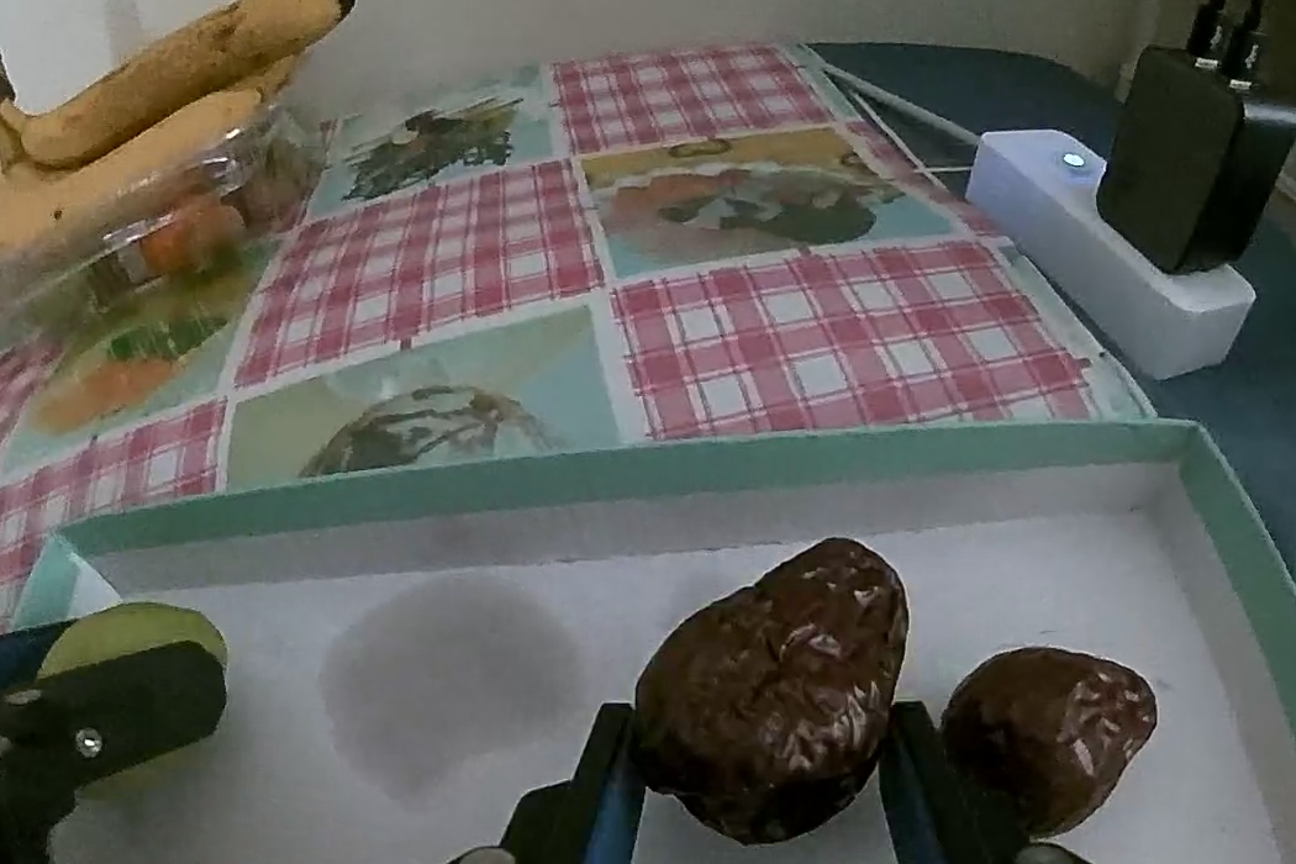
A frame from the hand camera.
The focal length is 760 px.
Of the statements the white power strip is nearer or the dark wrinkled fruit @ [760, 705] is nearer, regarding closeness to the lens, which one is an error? the white power strip is nearer
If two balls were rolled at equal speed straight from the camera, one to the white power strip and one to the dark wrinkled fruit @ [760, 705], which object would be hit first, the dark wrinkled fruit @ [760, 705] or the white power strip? the dark wrinkled fruit
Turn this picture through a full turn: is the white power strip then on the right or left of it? right
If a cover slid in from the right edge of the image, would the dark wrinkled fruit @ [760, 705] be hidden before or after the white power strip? after
